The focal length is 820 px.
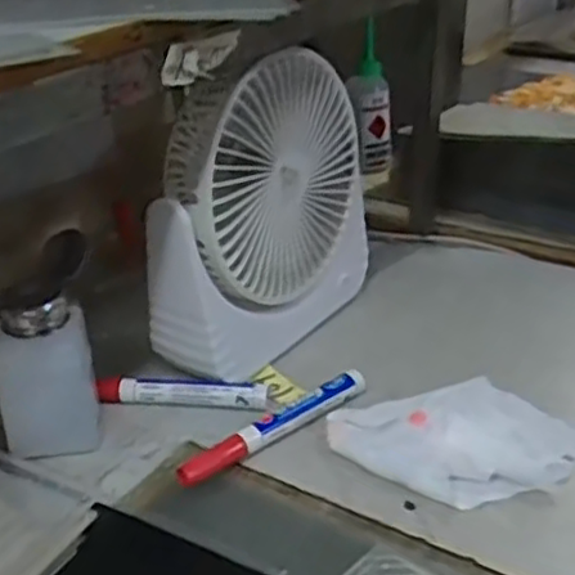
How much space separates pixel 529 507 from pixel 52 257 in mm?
301

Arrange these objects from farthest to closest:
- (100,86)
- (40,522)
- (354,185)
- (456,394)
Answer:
(354,185), (456,394), (40,522), (100,86)

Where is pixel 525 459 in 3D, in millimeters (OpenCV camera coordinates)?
(135, 98, 470)

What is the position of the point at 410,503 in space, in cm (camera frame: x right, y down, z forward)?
(6.8, 11.9, 44.9)

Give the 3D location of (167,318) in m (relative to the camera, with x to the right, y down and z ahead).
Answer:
(-0.078, 0.020, 0.529)

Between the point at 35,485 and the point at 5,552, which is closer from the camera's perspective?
the point at 5,552

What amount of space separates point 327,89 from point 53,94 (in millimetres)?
253

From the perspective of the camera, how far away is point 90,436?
0.494 m

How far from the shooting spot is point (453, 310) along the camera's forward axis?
634 millimetres

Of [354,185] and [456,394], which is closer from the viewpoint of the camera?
[456,394]

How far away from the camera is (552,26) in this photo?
5.278 ft

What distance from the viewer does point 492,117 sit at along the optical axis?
2.835 feet

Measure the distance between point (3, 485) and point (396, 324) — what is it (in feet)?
1.052

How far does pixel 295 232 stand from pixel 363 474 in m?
0.180

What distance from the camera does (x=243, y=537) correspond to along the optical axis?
43.2 centimetres

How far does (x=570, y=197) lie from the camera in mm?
743

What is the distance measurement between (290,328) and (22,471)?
21.3cm

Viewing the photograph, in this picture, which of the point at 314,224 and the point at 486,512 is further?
the point at 314,224

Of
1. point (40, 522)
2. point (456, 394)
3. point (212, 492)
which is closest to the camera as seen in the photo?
point (40, 522)

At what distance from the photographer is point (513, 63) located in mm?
1517

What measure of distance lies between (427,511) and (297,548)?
7.6 centimetres

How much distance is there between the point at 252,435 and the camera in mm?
486

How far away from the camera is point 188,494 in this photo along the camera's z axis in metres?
0.463
